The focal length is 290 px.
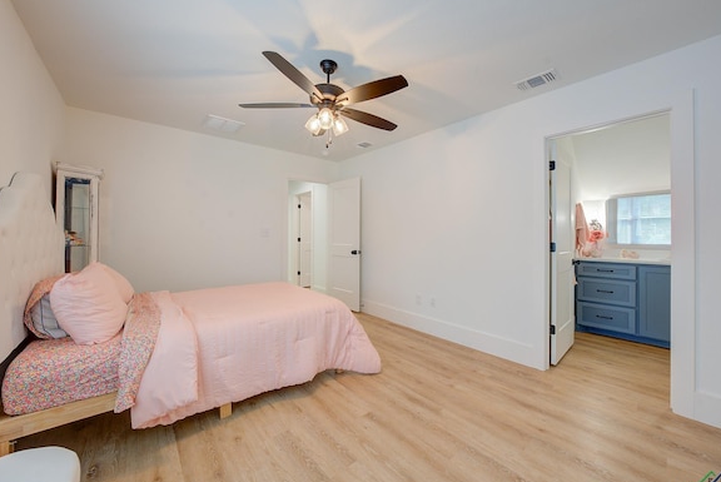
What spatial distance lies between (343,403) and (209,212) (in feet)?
9.33

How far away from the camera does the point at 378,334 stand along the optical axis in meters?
3.53

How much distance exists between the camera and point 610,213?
391cm

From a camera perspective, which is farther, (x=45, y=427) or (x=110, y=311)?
(x=110, y=311)

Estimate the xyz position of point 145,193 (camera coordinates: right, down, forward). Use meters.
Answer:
(-2.39, -0.53, 3.31)

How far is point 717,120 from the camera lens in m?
1.80

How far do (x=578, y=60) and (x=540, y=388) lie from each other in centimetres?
248

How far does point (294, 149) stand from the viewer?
425 cm

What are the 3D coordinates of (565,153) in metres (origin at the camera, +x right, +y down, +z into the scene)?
(2.07, -0.88, 2.90)

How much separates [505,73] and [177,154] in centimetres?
353

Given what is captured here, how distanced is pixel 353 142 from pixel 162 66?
221 cm

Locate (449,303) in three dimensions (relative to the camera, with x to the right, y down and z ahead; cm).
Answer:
(103, 72, 333)

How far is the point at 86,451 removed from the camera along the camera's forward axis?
167cm

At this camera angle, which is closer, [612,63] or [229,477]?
[229,477]

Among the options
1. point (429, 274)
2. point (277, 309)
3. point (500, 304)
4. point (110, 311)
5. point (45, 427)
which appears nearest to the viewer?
point (45, 427)

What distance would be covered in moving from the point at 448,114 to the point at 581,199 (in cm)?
263

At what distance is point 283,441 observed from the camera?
69.2 inches

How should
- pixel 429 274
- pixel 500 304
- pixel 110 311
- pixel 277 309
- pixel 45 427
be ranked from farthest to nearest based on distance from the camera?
pixel 429 274 → pixel 500 304 → pixel 277 309 → pixel 110 311 → pixel 45 427

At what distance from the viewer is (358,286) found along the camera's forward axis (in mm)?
4424

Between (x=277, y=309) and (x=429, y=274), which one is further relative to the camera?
(x=429, y=274)

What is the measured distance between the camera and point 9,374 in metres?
1.38

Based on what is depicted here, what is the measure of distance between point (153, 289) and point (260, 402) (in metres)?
2.07

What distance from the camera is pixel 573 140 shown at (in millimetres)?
3730
